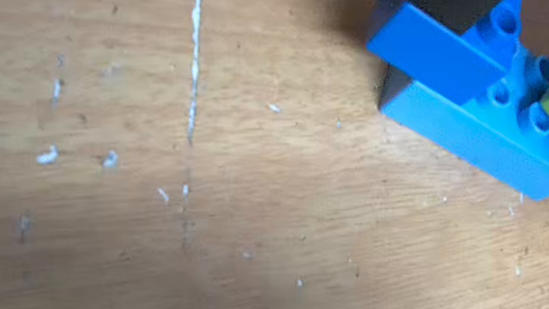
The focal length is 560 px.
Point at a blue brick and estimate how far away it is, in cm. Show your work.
Location: (459, 63)
Opposite edges: (378, 55), (519, 27)
Size in pixels = √((519 - 378)² + (55 - 27)²) = 144 px
Actual size ≈ 3.7 cm
Distance = focal length × actual size / size in pixels = 560 × 3.7 / 144 = 14.4 cm
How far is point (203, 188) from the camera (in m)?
0.13
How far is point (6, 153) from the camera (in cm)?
11.4
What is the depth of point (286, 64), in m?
0.15
